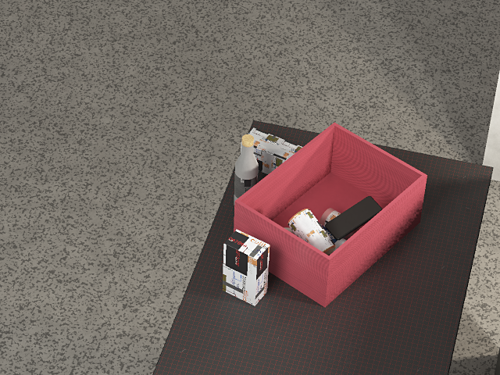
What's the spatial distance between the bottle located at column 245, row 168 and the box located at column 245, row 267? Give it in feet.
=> 1 foot.
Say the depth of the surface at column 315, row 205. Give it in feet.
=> 13 feet.
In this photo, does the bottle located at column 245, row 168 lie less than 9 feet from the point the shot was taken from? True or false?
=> False.
